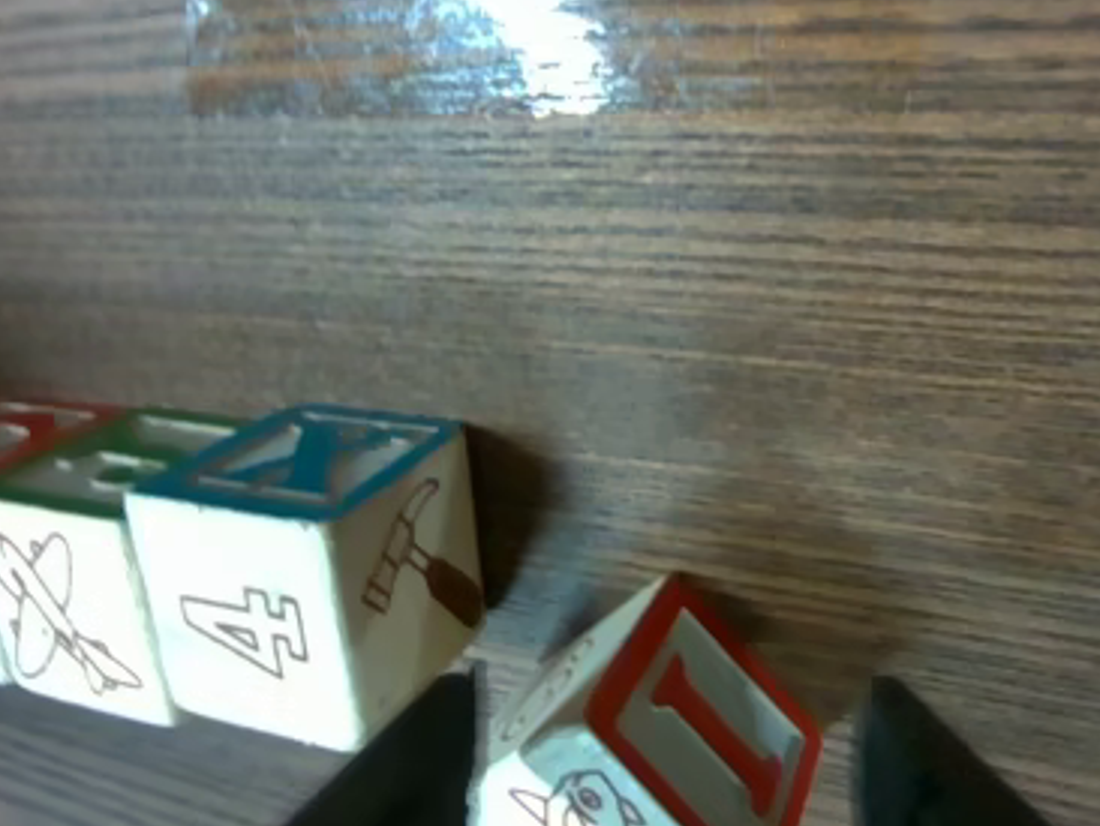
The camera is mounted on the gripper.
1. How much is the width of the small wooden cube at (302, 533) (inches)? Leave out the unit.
1.5
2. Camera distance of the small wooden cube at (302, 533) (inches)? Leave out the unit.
4.0
